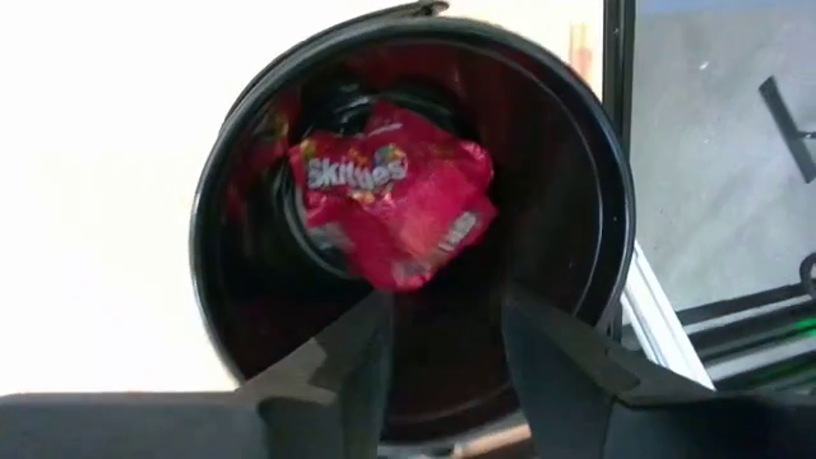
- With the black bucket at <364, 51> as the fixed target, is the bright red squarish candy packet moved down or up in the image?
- up
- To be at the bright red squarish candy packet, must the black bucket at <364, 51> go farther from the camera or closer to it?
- farther
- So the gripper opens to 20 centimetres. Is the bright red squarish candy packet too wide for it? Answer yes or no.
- no
